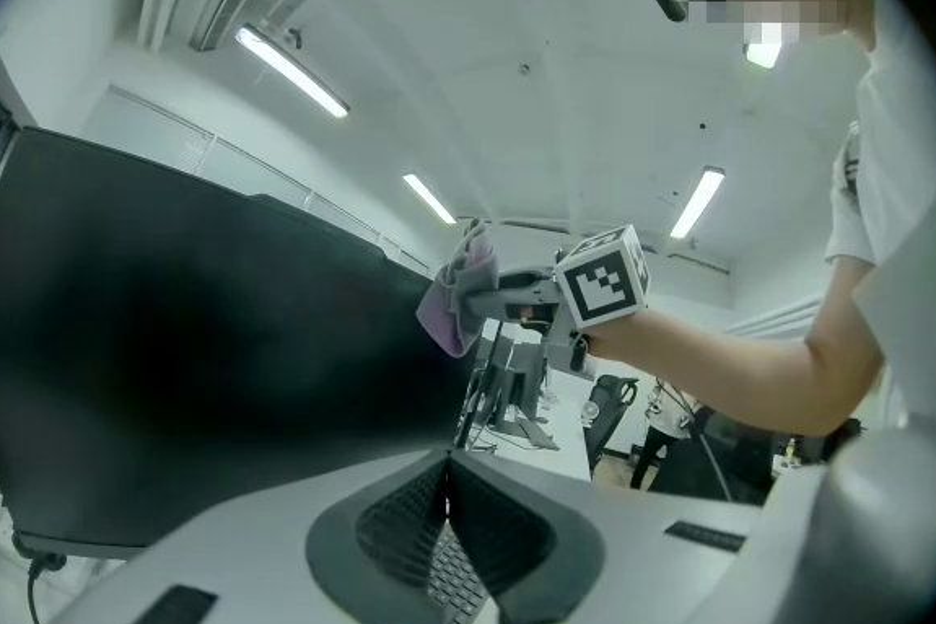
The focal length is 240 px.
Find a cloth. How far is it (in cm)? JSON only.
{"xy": [454, 300], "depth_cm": 29.5}
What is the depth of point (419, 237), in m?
4.277
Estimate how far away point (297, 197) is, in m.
2.303
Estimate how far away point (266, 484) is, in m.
0.178
